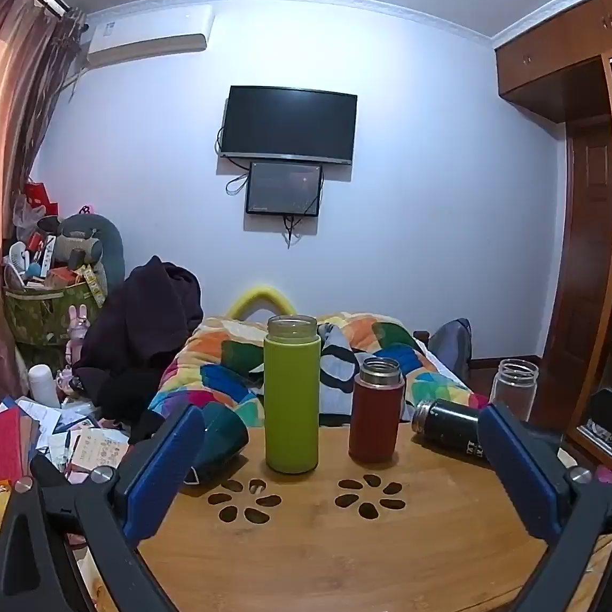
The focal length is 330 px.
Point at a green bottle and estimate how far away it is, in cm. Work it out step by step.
Location: (292, 343)
Edge pixels: (264, 394), (318, 395)
Span in the image = √((318 − 264)² + (395 − 394)²) = 54 px
Actual span ≈ 5.8 cm
Distance = focal length × actual span / span in the image = 330 × 5.8 / 54 = 35.4 cm
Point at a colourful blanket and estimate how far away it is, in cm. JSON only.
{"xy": [218, 365], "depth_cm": 83.0}
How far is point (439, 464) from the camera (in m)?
0.379
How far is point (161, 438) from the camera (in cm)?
8.2
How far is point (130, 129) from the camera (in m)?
1.426
